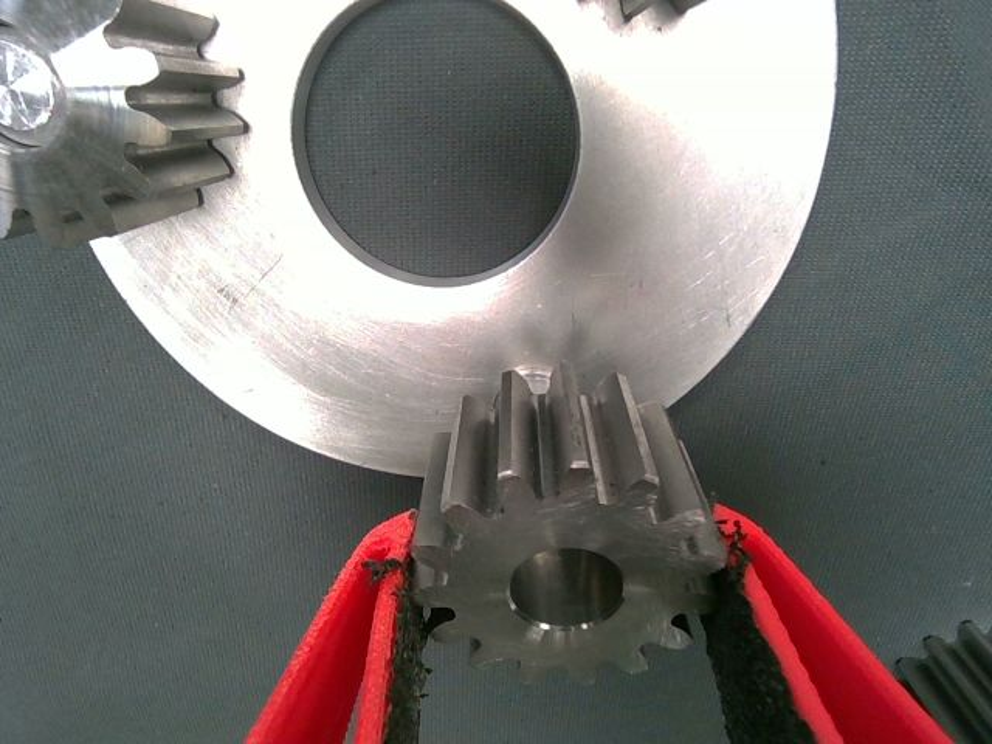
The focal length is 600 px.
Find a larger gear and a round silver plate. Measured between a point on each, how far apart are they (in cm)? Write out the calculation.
Larger gear: pixel (566, 541), depth: about 7.5 cm
Round silver plate: pixel (352, 355), depth: about 12.0 cm
Offset across the image: about 4.5 cm
Depth offset = 12.0 - 7.5 = 4.5 cm
Straight-line distance = sqrt(offset across the image^2 + depth offset^2) = sqrt(4.5^2 + 4.5^2) = 6.4 cm
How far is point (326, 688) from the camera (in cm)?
6.6
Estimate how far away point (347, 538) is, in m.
0.147
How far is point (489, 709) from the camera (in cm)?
17.5
